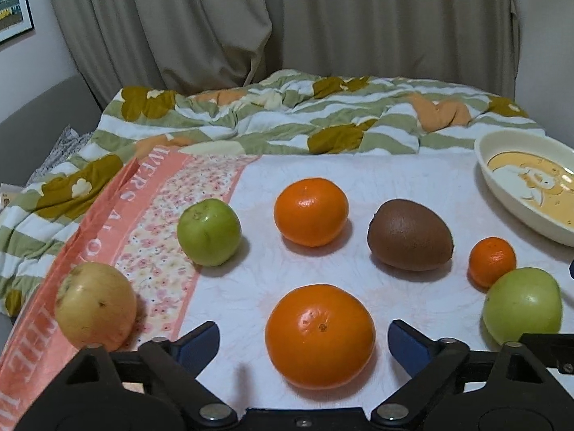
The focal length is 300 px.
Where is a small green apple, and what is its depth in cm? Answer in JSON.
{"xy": [208, 229], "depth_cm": 21.4}
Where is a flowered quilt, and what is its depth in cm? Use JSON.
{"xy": [374, 104], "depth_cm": 84.9}
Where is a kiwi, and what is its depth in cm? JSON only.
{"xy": [407, 236], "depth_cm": 19.3}
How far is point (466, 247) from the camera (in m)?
0.219
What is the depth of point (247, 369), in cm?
17.9
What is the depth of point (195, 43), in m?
1.005
